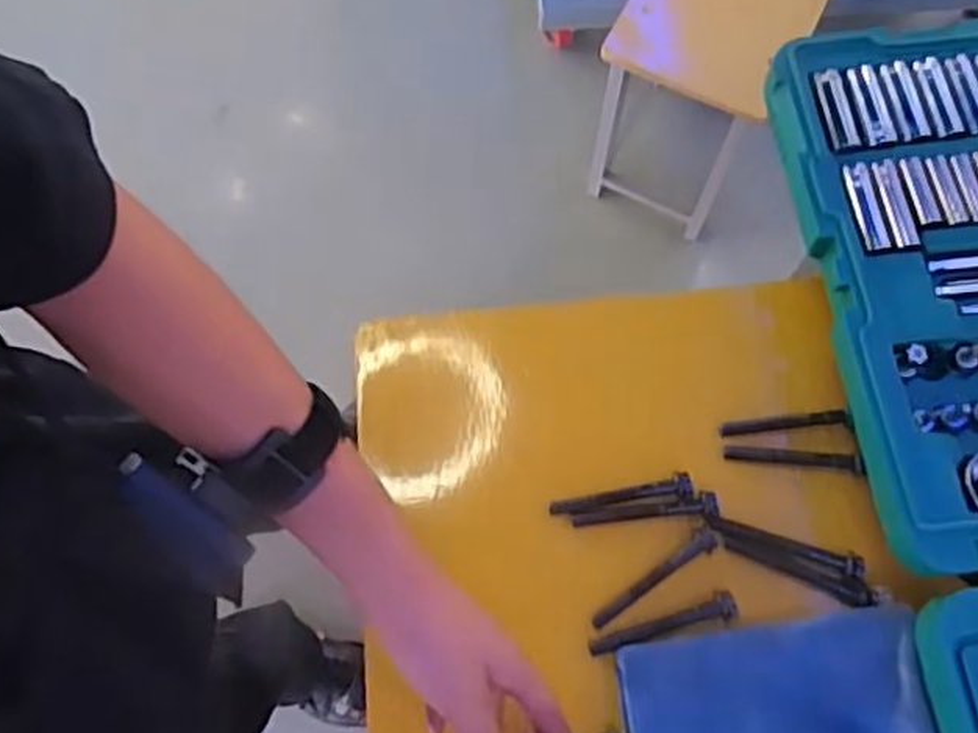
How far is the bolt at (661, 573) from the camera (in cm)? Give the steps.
Endpoints: (591, 619), (715, 532)
Real span ≈ 9.7 cm
Span in the image = √((715 - 591)² + (619 - 532)²) = 151 px
Focal length ≈ 890 px
Distance = focal length · real span / span in the image = 890 · 9.7 / 151 = 57.2 cm
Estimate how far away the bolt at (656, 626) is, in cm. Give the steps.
Endpoints: (588, 643), (736, 604)
Real span ≈ 9.5 cm
Span in the image = √((736 - 588)² + (643 - 604)²) = 153 px
Distance = focal length · real span / span in the image = 890 · 9.5 / 153 = 55.3 cm
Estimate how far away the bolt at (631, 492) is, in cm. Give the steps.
Endpoints: (548, 506), (692, 482)
Real span ≈ 9.6 cm
Span in the image = √((692 - 548)² + (506 - 482)²) = 146 px
Distance = focal length · real span / span in the image = 890 · 9.6 / 146 = 58.5 cm
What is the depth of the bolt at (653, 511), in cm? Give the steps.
Endpoints: (569, 516), (718, 503)
Real span ≈ 9.8 cm
Span in the image = √((718 - 569)² + (516 - 503)²) = 150 px
Distance = focal length · real span / span in the image = 890 · 9.8 / 150 = 58.1 cm
